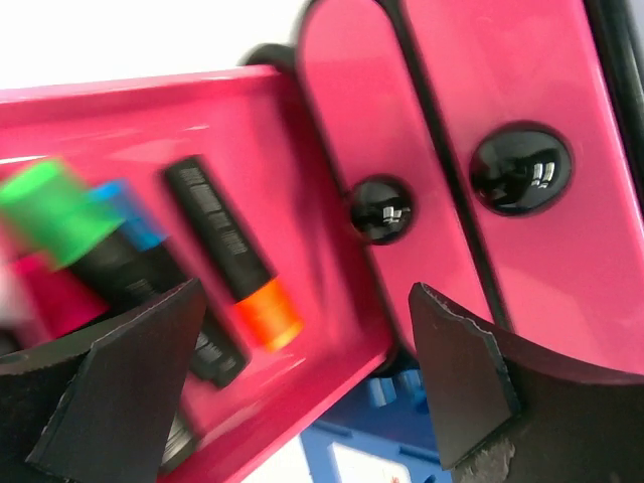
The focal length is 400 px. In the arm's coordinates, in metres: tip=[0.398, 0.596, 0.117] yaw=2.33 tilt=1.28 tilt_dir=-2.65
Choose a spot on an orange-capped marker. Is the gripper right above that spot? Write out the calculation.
Orange-capped marker: at (237, 266)
Going straight down, the gripper lands at: (223, 307)
Error right in the image ~ 0.000 m
Error up in the image ~ 0.019 m
Image right, in the arm's axes = (cos(yaw), sin(yaw)) = (cos(2.33), sin(2.33)) = (-0.688, 0.725)
Image up, in the arm's axes = (-sin(yaw), cos(yaw)) = (-0.725, -0.688)
Move = error right * image right + error up * image up = 0.000 * (-0.688, 0.725) + 0.019 * (-0.725, -0.688) = (-0.014, -0.013) m
New position = tip + move = (0.398, 0.596) + (-0.014, -0.013) = (0.384, 0.583) m
Length of the move = sqrt((-0.014)**2 + (-0.013)**2) = 0.019 m
Lined up (within 0.02 m)? 0.019 < 0.02, so yes
